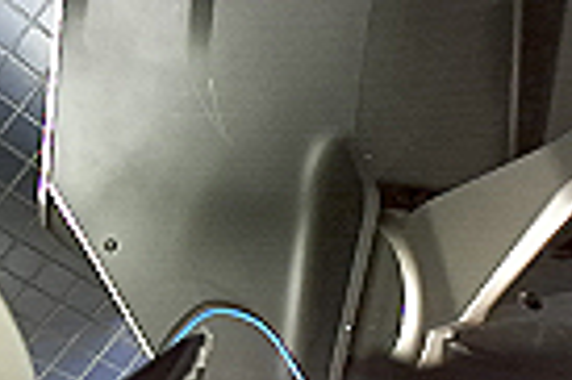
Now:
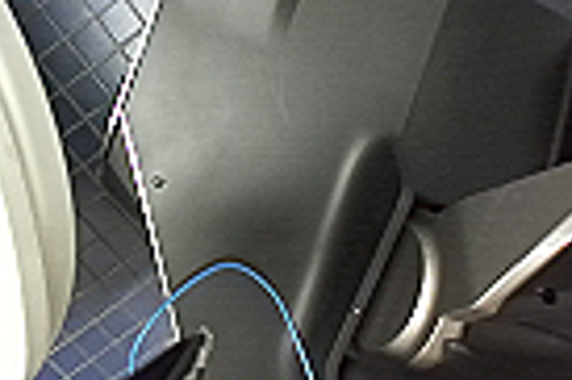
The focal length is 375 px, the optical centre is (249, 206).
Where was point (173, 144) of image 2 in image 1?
[115, 201]
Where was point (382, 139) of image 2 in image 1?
[336, 141]
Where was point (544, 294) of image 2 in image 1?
[528, 299]
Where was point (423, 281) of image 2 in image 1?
[406, 292]
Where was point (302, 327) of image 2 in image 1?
[296, 350]
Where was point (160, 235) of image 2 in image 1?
[128, 302]
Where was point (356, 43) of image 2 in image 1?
[287, 44]
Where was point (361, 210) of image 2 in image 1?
[329, 222]
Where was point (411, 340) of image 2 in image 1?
[407, 351]
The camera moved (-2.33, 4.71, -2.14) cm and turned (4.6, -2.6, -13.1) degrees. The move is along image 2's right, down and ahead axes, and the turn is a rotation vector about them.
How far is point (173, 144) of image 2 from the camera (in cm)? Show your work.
In image 1: (115, 201)
Lens distortion: small
Corrected for the turn = (115, 201) rotated by (-4.6, 2.6, 13.1) degrees = (135, 203)
Shift in y = 203 - 144 = 59 px
Pixels from centre = 203 - 206 = -3 px
Depth = (focal length · move down - pixels from centre · move ahead) / shift = (375 · 4.71 - (-3) · (-2.14)) / 59 = (1766.25 - 6.42) / 59 = 1759.83 / 59 = 29.8 cm
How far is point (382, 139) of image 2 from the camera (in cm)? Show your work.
In image 1: (336, 141)
Lens distortion: small
Corrected for the turn = (336, 141) rotated by (-4.6, 2.6, 13.1) degrees = (362, 194)
Shift in y = 194 - 139 = 55 px
Pixels from centre = 194 - 206 = -12 px
Depth = (focal length · move down - pixels from centre · move ahead) / shift = (375 · 4.71 - (-12) · (-2.14)) / 55 = (1766.25 - 25.68) / 55 = 1740.57 / 55 = 31.6 cm
